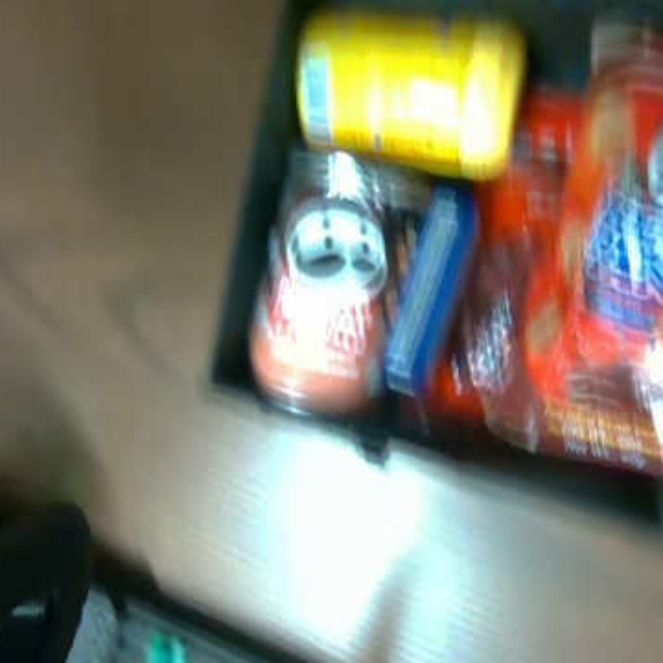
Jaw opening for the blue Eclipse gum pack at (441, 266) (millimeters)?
23 mm
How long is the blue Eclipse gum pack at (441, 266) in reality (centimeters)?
9.1 cm
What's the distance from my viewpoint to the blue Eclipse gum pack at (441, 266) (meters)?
0.251 m
